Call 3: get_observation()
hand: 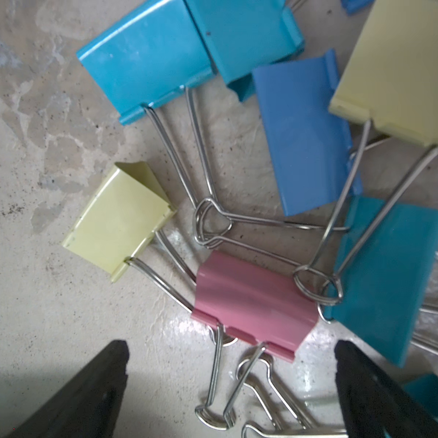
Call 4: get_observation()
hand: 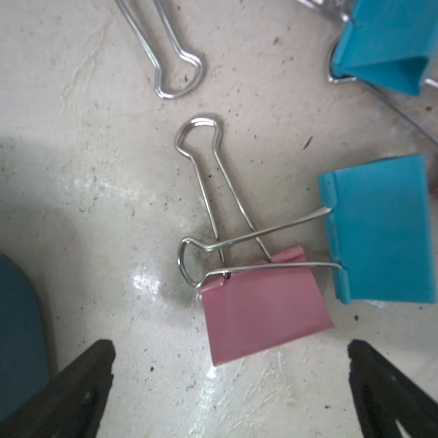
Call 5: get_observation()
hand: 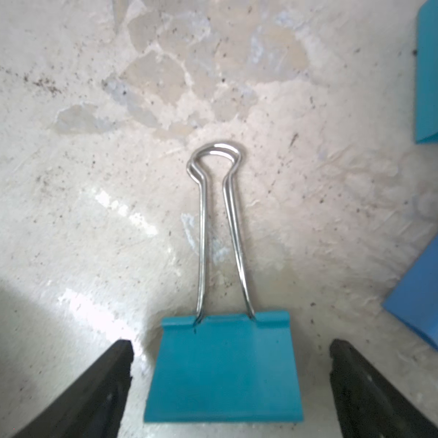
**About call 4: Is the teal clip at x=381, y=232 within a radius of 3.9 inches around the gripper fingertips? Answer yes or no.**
yes

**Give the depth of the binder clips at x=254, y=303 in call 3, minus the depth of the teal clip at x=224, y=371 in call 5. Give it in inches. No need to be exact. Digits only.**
1

